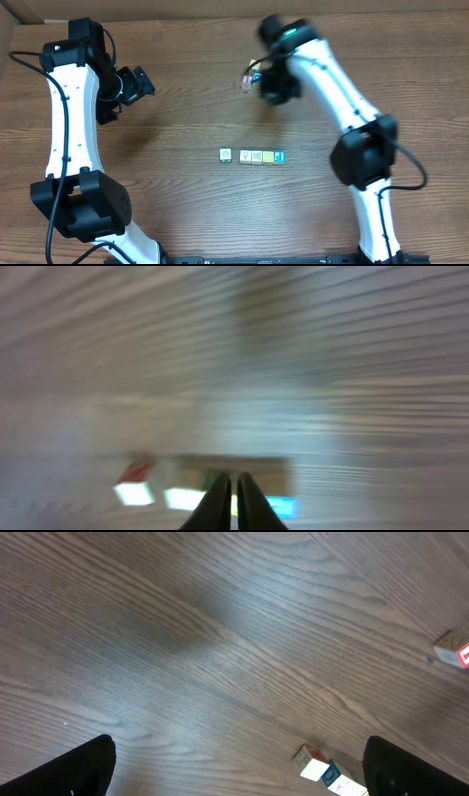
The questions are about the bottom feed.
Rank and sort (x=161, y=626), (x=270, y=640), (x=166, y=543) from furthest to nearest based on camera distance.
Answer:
(x=270, y=640), (x=161, y=626), (x=166, y=543)

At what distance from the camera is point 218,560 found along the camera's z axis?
0.772ft

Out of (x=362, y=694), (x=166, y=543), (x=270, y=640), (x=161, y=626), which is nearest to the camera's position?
(x=166, y=543)

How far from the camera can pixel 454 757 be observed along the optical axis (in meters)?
0.39

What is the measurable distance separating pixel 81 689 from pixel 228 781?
0.743ft

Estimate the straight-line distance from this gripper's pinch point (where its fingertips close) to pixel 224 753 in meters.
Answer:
0.24

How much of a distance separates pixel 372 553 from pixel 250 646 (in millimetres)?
165

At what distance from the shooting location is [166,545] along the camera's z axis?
22.4 centimetres

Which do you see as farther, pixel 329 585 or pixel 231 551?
pixel 329 585

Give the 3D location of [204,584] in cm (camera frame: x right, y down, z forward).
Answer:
(-3.1, -8.1, 24.1)

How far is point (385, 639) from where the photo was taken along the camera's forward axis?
29.4 centimetres

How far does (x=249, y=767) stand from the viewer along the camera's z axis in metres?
0.34

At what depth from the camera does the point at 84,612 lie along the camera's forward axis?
23.4cm

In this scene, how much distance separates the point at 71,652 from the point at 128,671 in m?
0.06

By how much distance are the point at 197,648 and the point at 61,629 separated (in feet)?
0.45

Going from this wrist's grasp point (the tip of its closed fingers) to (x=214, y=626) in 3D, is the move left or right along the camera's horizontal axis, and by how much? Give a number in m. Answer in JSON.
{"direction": "left", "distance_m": 0.022}

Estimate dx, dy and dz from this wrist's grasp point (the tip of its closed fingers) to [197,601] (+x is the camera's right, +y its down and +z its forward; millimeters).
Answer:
(-39, -99, 151)

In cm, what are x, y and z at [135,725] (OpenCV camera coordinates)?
(-12.1, 7.4, 28.6)

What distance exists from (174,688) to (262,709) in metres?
0.11

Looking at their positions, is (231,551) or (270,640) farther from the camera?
(270,640)

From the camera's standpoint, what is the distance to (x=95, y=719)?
0.28 m

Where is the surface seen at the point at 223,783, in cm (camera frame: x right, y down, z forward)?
(-1.7, 17.0, 34.0)

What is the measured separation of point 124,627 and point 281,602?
6.60 inches

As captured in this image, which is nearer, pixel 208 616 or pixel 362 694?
pixel 208 616

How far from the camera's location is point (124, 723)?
28.3 centimetres

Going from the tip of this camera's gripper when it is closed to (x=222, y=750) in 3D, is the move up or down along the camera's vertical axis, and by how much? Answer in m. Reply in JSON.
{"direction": "down", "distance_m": 0.082}

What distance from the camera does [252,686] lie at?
0.29 metres
